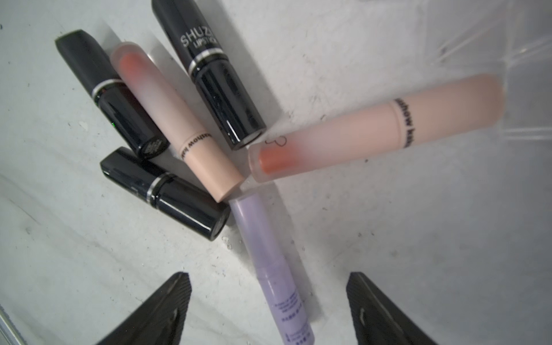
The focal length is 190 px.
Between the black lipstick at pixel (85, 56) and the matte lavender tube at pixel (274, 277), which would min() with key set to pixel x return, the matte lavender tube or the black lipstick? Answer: The black lipstick
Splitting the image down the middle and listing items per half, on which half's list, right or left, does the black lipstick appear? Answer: Left
